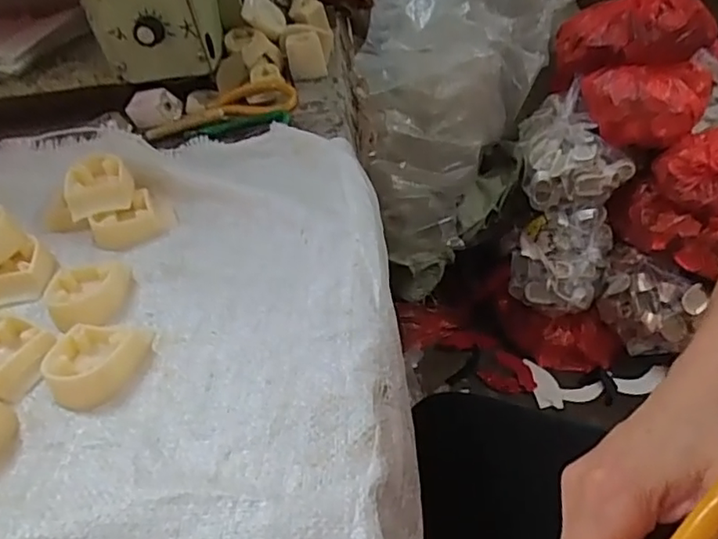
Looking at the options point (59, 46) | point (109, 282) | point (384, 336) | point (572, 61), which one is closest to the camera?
point (384, 336)

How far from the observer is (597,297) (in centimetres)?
114.1

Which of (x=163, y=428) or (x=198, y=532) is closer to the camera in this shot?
(x=198, y=532)

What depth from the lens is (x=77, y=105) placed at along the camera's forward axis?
0.69 metres

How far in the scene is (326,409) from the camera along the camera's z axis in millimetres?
336

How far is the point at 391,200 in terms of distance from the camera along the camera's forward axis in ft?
3.52

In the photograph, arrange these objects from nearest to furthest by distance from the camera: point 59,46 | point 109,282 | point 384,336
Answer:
point 384,336 → point 109,282 → point 59,46

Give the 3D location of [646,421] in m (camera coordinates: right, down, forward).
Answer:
(0.111, 0.059, 0.225)

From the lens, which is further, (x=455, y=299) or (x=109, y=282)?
(x=455, y=299)

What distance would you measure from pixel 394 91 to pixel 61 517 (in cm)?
86.3

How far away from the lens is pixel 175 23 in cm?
57.6

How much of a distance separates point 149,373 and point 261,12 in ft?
1.42

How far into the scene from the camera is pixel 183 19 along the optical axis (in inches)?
22.59

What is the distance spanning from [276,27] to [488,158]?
2.197 feet

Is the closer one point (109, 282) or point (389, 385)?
point (389, 385)

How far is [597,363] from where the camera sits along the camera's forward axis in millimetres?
1184

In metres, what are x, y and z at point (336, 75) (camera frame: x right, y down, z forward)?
(-0.025, -0.215, 0.664)

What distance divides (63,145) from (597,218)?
93.2 cm

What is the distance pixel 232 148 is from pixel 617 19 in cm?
86.6

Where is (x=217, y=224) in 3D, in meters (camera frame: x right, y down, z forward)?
(-0.111, -0.035, 0.478)

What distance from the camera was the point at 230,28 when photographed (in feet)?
2.14

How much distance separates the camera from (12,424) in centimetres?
36.4

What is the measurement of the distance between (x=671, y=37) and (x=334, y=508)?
1.09 meters
